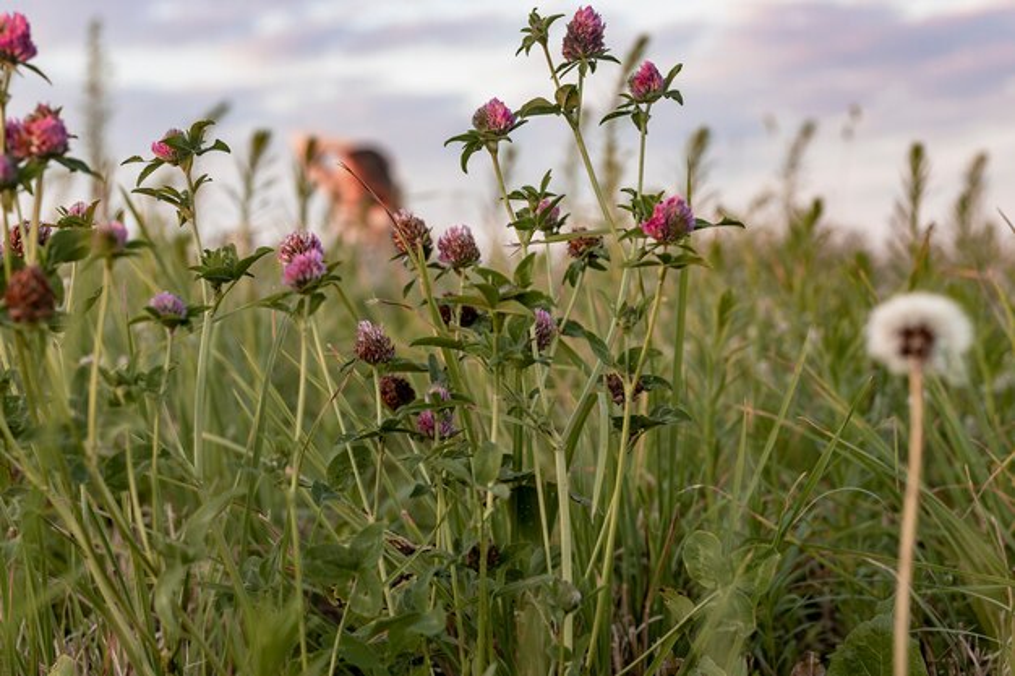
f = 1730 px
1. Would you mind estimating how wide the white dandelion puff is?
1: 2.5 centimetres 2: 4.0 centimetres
2
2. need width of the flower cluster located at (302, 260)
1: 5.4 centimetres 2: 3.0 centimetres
2
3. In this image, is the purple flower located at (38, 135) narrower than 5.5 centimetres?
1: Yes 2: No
1
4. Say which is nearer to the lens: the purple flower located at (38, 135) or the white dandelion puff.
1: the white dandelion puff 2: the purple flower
1
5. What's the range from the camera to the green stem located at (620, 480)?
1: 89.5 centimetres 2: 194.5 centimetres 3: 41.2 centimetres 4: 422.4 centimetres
1
